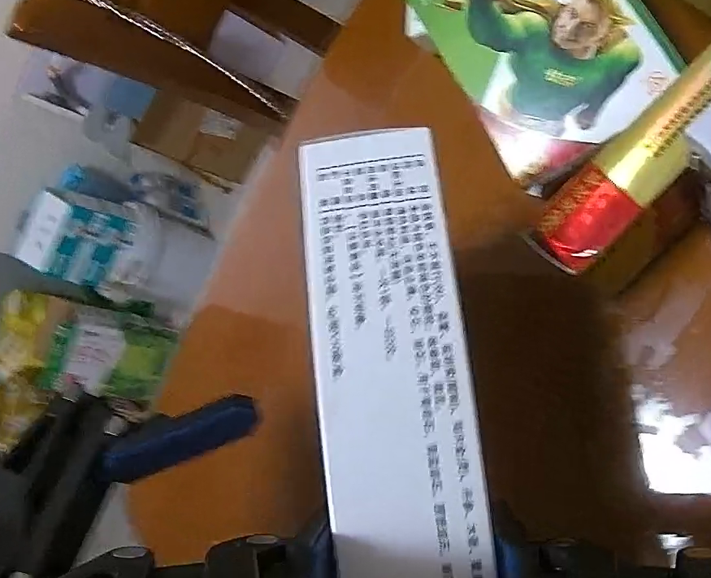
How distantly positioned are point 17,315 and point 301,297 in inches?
66.38

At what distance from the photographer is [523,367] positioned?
0.672 ft

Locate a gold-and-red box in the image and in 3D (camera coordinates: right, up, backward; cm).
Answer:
(631,175), at (7.5, 3.3, -15.3)

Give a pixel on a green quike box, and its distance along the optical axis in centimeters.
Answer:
(535, 20), 18.8 centimeters

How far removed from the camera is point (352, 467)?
0.382 ft

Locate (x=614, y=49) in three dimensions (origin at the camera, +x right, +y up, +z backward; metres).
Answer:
(0.081, 0.080, -0.173)

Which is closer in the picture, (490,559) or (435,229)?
(490,559)

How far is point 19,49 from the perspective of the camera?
4.182 ft

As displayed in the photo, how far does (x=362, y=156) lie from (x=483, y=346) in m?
0.103

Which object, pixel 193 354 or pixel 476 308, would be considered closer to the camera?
pixel 476 308

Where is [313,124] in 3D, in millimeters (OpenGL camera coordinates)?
(-23, 86, -309)

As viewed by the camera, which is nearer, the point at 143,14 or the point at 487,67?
the point at 487,67

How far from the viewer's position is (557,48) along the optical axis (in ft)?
0.603

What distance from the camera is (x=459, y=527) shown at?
110 millimetres

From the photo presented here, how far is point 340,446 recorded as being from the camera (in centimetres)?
11.8

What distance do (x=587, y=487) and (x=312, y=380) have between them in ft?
0.437

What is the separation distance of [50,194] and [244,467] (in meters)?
1.286

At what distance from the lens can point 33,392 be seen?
149.3 centimetres

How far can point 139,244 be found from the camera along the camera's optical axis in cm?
147.2
